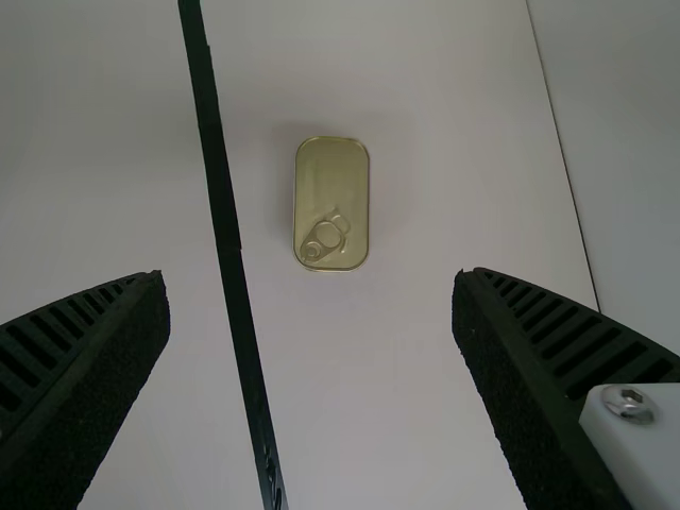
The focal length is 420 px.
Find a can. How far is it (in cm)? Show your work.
Position in the image: (332, 164)
Opposite edges: (330, 270), (332, 137)
Size in pixels = √((332 - 330)² + (270 - 137)²) = 133 px
Actual size ≈ 9.9 cm
Depth = focal length · actual size / size in pixels = 420 · 9.9 / 133 = 31.3 cm
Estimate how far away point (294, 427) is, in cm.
33.0
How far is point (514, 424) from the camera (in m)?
0.077
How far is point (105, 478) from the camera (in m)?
0.309
